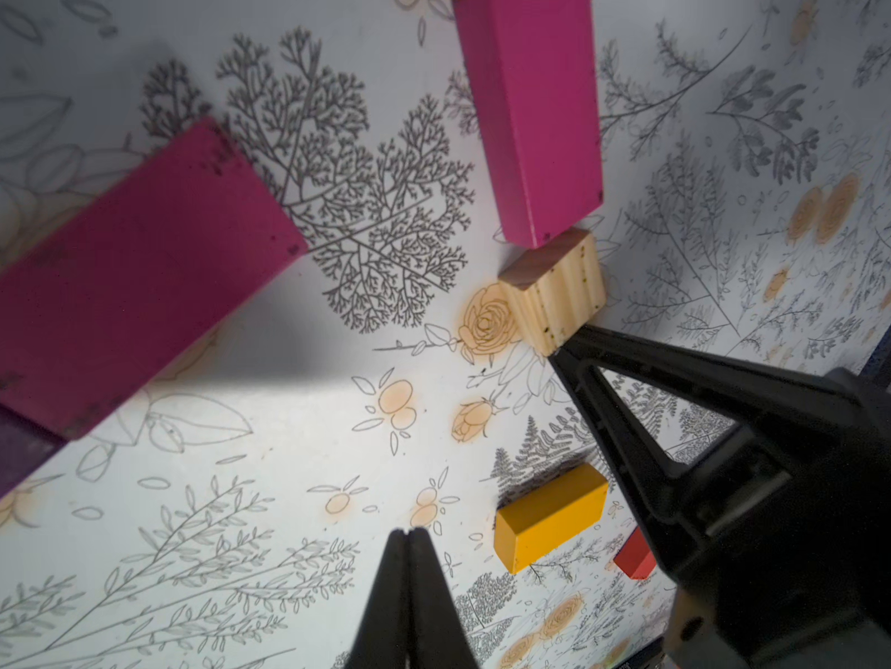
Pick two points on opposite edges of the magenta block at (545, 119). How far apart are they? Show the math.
Physical size ≈ 3.2 cm
Endpoints: (479, 125), (597, 116)
Size in the image = sqrt((597 - 479)^2 + (125 - 116)^2) = 118 px
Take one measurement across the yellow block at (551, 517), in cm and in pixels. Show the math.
Physical size ≈ 3.2 cm
Endpoints: (535, 490), (566, 541)
Size in the image = sqrt((566 - 535)^2 + (541 - 490)^2) = 60 px
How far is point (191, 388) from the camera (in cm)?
9.6
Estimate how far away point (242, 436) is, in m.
0.107
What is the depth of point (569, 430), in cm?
18.5
